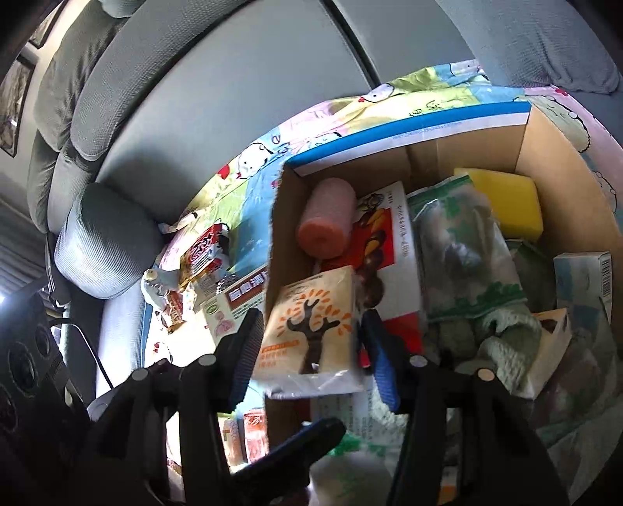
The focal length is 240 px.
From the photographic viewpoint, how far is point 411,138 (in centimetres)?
17.1

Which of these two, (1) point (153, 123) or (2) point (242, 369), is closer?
(2) point (242, 369)

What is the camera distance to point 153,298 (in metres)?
0.390

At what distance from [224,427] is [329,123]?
1.686ft

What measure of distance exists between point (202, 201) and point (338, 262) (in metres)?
0.538

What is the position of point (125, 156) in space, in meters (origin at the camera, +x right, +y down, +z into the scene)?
(-0.528, -0.277, 0.476)

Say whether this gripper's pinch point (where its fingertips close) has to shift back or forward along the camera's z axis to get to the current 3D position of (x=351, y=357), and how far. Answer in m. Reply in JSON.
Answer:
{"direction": "back", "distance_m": 0.027}

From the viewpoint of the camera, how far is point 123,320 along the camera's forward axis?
2.003 ft

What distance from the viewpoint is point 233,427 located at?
9.62 inches

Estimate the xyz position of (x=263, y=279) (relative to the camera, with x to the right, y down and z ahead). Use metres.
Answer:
(-0.057, 0.028, 0.271)

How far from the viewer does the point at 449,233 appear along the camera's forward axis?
0.140m

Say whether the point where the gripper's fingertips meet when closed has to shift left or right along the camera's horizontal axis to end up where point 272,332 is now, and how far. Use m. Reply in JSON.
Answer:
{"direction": "left", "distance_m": 0.024}

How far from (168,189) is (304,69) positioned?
1.576ft

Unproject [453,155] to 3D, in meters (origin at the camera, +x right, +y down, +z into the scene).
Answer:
(0.131, -0.093, 0.183)

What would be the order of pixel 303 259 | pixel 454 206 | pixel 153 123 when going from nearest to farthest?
pixel 454 206
pixel 303 259
pixel 153 123

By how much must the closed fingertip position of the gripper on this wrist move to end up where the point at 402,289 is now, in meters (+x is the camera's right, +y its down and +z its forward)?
(0.051, -0.016, 0.004)

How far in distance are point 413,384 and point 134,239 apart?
29.99 inches

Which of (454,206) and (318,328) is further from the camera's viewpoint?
(454,206)

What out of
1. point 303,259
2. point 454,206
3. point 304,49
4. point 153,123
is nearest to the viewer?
point 454,206

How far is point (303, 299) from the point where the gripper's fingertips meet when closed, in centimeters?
1.5

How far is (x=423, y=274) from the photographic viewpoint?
5.73 inches

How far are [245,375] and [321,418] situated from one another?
7.6cm

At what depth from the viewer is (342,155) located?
0.628 feet

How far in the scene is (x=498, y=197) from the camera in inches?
6.47

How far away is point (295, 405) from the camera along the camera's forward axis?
135 millimetres

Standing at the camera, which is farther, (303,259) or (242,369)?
(303,259)

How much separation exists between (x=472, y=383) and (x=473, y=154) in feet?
0.677
